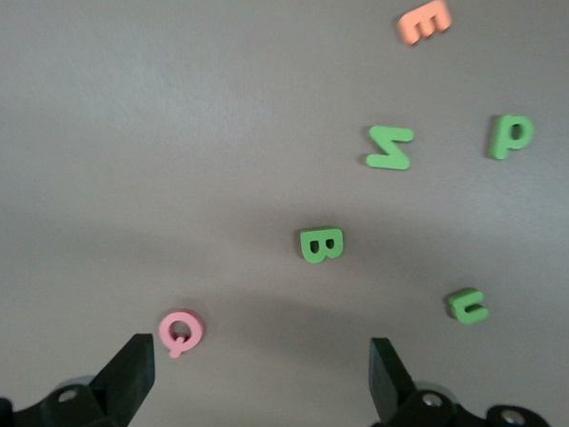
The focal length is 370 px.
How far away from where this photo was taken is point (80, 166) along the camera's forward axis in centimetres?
27.3

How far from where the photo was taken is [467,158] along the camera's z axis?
27.8 centimetres

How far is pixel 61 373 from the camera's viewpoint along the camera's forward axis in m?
0.294

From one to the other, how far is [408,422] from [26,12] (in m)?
0.334

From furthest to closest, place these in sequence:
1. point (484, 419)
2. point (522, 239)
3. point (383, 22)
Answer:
point (522, 239) → point (383, 22) → point (484, 419)

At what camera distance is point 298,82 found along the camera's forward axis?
0.882 ft

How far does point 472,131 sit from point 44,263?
343mm

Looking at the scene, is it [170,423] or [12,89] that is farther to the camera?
[170,423]

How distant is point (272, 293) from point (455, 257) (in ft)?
0.485

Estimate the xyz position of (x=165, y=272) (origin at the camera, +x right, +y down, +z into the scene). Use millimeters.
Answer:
(-93, 46, 285)

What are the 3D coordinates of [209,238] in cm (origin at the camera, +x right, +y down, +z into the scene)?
(-5.7, 1.9, 28.2)

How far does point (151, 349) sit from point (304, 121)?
188 millimetres

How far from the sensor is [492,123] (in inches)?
10.84

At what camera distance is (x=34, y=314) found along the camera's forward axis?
287 millimetres

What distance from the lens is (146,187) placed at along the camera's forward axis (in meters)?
0.276

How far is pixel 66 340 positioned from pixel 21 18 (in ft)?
0.793

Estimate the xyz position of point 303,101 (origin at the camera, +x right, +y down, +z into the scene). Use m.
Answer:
(0.014, -0.082, 0.271)

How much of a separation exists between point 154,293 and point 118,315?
0.114 feet

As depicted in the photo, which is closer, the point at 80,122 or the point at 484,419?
the point at 484,419

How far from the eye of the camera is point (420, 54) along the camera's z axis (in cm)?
26.8

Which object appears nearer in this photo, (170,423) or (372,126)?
(372,126)

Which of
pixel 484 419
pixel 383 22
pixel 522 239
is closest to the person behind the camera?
pixel 484 419

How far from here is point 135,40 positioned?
263 mm
